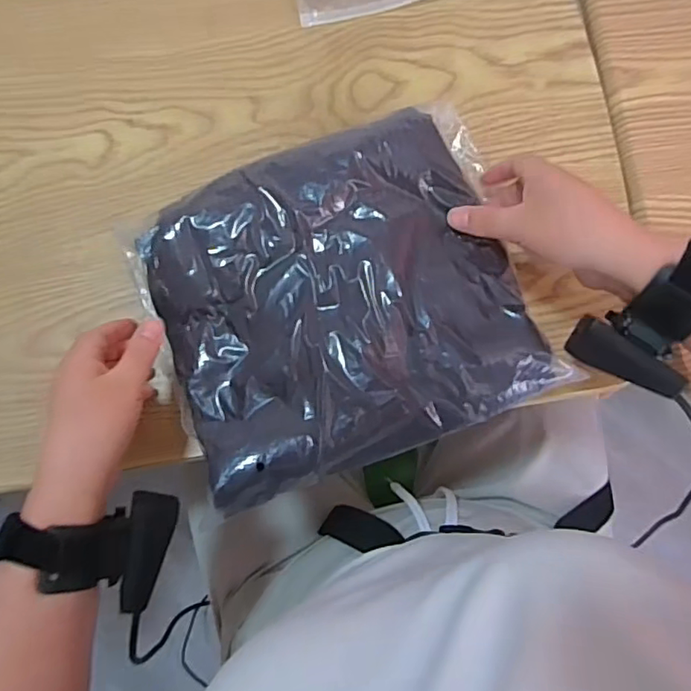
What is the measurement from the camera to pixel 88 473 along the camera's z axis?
0.342 m

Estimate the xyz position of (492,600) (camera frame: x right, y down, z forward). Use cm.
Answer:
(6.8, 11.8, 26.6)

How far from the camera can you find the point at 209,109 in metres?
0.489

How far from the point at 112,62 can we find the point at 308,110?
0.178 metres

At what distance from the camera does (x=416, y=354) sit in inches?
15.14

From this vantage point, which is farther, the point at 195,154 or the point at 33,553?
the point at 195,154

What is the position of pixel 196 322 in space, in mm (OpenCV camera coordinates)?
(-108, -17, 415)

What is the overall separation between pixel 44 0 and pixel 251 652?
22.50 inches

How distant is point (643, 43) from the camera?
0.495 meters

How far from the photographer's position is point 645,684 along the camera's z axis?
8.23 inches

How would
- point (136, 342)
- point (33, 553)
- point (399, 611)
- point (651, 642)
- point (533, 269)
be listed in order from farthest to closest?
1. point (533, 269)
2. point (136, 342)
3. point (33, 553)
4. point (399, 611)
5. point (651, 642)

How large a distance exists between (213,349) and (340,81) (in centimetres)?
25.9

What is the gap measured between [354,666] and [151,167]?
0.401 m

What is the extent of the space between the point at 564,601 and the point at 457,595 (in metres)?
0.050

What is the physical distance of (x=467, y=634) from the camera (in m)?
0.252

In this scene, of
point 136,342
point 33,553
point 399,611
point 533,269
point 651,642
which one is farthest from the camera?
point 533,269

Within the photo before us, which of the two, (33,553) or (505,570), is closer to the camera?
(505,570)

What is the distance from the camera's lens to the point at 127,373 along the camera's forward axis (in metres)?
0.369

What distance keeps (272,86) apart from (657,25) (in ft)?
1.098

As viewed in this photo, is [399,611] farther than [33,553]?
No

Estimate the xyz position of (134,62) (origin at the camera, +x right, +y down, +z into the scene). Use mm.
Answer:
(-183, -245, 499)

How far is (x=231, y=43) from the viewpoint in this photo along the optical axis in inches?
19.89

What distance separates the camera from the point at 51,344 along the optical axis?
0.456 metres
